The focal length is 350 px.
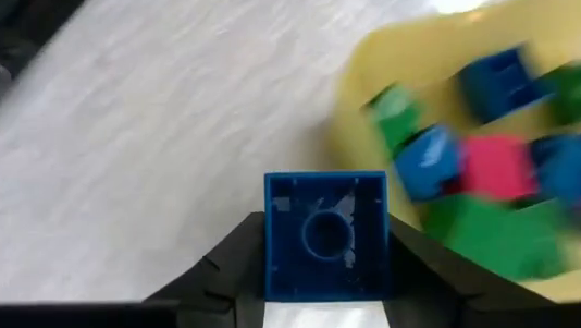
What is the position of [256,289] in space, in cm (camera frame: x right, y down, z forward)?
(-0.8, 2.9, 8.1)

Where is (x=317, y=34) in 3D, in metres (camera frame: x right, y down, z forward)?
(0.014, -0.069, 0.193)

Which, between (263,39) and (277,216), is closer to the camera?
(277,216)

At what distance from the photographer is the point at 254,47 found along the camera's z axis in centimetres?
18.6

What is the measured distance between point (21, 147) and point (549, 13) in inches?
11.67

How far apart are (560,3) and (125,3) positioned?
9.84 inches

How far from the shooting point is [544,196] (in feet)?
0.53

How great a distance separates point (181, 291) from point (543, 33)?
246 millimetres

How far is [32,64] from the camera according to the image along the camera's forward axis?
0.17 meters

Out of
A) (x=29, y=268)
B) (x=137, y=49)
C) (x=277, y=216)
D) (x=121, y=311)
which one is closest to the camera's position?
(x=121, y=311)

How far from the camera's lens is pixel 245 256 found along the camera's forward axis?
7.5cm

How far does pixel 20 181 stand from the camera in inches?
6.21

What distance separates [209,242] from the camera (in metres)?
0.16

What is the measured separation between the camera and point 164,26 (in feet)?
0.59

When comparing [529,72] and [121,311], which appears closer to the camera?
[121,311]

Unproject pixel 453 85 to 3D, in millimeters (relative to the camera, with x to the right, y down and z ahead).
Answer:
(88, -43, 196)

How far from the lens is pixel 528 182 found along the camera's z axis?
0.16m

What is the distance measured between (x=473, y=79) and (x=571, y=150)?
0.183ft

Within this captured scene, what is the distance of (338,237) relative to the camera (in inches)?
3.52

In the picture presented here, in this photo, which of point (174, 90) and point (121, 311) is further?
point (174, 90)

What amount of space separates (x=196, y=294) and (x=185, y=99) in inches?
5.24

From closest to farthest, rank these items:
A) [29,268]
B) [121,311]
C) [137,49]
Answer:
[121,311] < [29,268] < [137,49]
